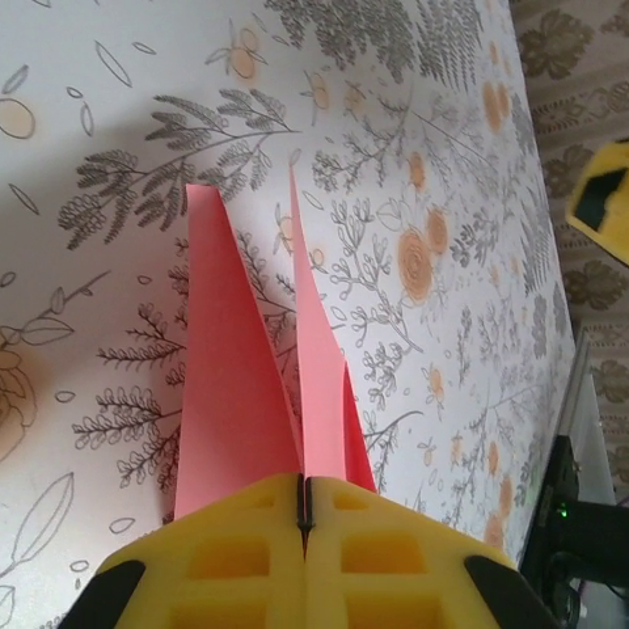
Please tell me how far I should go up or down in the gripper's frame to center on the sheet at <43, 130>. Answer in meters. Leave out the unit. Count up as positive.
0.059

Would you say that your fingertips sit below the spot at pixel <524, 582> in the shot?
No.

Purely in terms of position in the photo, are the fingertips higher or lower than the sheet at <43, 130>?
Lower.

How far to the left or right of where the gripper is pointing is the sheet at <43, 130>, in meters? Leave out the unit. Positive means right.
-0.062

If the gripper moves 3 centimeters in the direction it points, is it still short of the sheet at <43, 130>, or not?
Yes.

